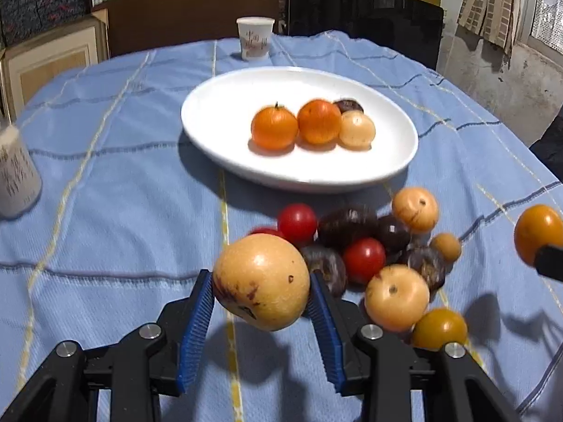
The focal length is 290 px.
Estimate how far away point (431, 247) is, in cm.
18.2
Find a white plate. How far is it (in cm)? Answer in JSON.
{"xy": [217, 106], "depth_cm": 32.1}
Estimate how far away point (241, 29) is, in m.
0.465
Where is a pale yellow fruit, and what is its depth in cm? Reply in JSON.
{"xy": [261, 289], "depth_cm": 10.1}
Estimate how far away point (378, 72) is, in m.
0.503
